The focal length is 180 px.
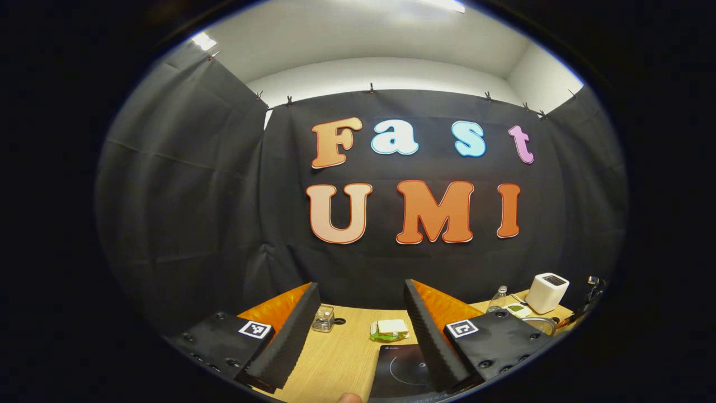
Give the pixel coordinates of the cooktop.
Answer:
(400, 366)

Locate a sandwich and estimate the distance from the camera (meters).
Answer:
(389, 329), 0.467 meters

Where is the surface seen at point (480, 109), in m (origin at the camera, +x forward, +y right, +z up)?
(0.740, 0.735, 0.648)

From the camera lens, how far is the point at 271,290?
779 mm

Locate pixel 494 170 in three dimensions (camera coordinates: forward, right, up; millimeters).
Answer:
(692, 681, 189)

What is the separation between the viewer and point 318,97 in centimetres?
100.2

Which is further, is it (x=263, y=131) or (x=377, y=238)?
(x=263, y=131)

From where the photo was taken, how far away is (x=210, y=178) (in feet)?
1.737

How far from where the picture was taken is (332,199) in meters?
0.850

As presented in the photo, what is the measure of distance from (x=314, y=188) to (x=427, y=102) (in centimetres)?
85.0

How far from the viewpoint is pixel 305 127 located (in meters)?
0.965

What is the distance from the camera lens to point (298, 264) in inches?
33.85

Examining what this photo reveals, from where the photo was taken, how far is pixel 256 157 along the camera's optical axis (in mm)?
875

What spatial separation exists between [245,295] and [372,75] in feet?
8.271

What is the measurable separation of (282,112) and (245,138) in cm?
40.5

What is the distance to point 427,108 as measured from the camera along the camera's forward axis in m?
0.816

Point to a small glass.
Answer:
(323, 319)

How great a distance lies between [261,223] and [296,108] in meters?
0.895

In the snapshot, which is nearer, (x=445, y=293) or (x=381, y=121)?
(x=445, y=293)

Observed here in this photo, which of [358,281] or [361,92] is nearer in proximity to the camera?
[358,281]
